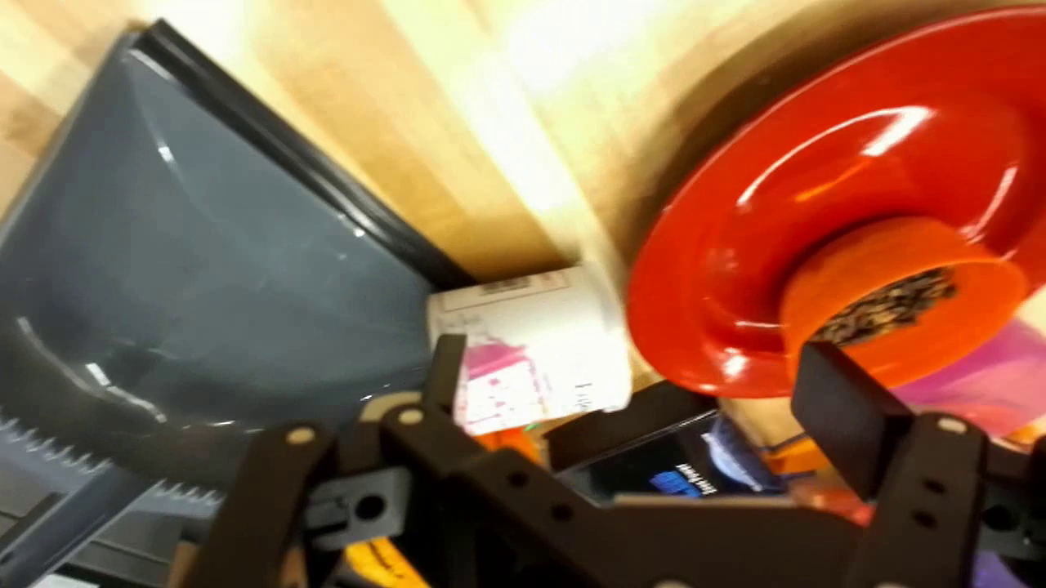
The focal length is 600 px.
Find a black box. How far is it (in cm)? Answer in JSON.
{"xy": [661, 465], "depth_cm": 44.1}
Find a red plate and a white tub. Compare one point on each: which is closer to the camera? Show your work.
Red plate: pixel (702, 244), depth ≈ 31.9 cm
White tub: pixel (543, 343), depth ≈ 28.2 cm
Compare the depths: 28.2 < 31.9
Closer to the camera: white tub
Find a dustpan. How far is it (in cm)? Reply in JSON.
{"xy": [221, 244], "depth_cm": 28.8}
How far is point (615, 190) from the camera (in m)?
0.29
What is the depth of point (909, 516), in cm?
8.5
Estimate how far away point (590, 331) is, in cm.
28.4
